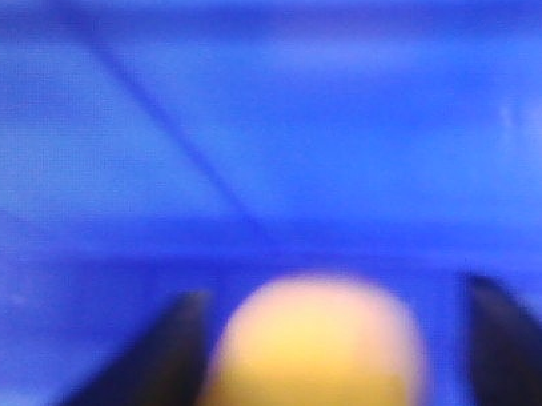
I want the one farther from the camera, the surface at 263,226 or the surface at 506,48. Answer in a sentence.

It's the surface at 263,226.

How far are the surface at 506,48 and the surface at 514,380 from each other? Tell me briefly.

0.059 metres or so.

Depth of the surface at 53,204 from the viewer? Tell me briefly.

About 0.138 metres from the camera.

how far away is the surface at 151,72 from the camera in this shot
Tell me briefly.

Maybe 0.083 metres.

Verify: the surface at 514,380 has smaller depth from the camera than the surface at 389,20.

No

